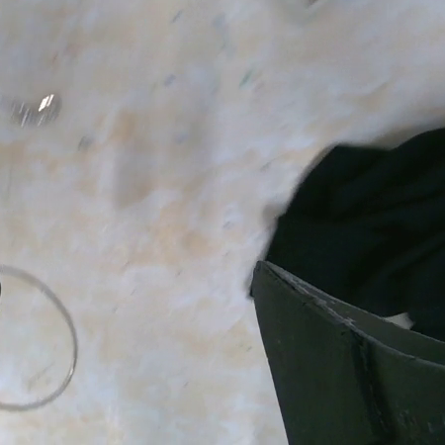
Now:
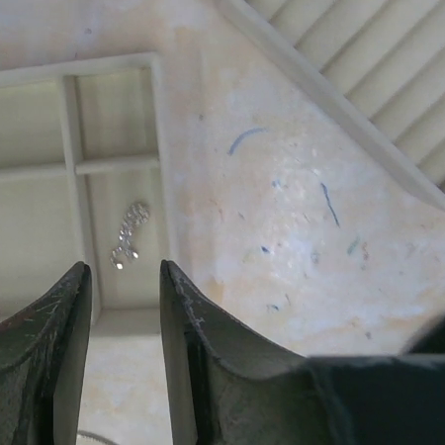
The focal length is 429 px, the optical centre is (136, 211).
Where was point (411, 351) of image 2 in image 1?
[303, 183]
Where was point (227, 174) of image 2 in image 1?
[136, 8]
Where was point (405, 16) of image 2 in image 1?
out of view
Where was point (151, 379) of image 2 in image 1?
[72, 212]
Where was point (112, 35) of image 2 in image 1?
out of view
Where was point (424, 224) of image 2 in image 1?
[308, 56]
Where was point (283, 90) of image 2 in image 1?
out of view
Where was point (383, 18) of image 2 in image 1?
out of view
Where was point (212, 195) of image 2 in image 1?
[123, 28]
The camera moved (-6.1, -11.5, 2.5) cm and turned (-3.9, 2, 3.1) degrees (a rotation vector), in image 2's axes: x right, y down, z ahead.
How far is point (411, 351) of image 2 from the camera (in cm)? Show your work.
Same point in image 1: (303, 183)
Lens distortion: small
With the camera's turn undone = (303, 183) rotated by (3.9, -2, -3.1) degrees = (285, 145)
Shift in y = 145 - 351 = -206 px
Pixels from centre = 145 - 211 = -66 px
Depth = (focal length * move down - pixels from centre * move ahead) / shift = (429 * (-11.5) - (-66) * 2.5) / (-206) = (-4933.5 - (-165)) / (-206) = -4768.5 / (-206) = 23.1 cm
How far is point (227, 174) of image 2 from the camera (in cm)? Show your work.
Same point in image 1: (136, 8)
Lens distortion: small
With the camera's turn undone = (136, 8) rotated by (3.9, -2, -3.1) degrees = (109, -28)
Shift in y = -28 - 174 = -202 px
Pixels from centre = -28 - 211 = -239 px
Depth = (focal length * move down - pixels from centre * move ahead) / shift = (429 * (-11.5) - (-239) * 2.5) / (-202) = (-4933.5 - (-597.5)) / (-202) = -4336 / (-202) = 21.5 cm
